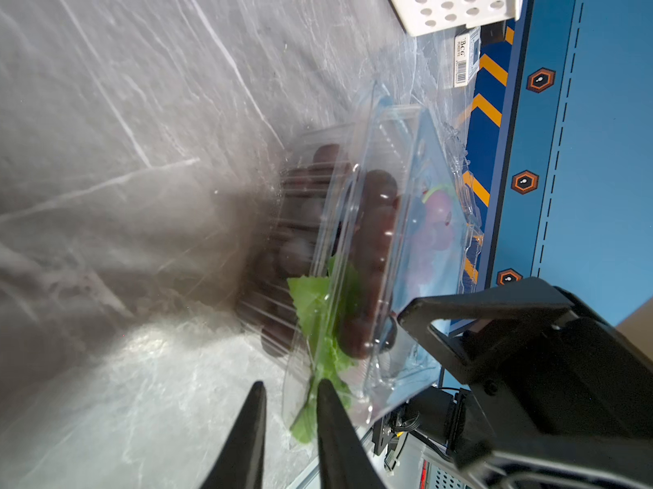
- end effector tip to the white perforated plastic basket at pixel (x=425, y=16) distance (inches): 10.9
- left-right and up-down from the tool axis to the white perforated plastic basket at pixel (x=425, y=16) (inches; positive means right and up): (4.3, 5.5)
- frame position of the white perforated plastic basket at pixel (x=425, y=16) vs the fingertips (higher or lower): higher
